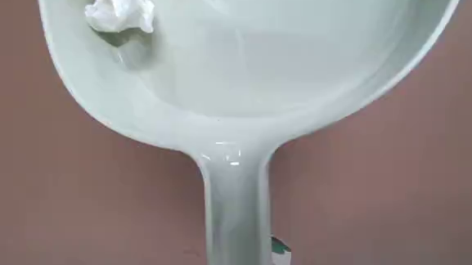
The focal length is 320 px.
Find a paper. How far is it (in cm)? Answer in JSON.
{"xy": [118, 2], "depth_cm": 18.6}
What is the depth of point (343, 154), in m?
0.397
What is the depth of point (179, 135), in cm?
15.9
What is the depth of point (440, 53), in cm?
37.1
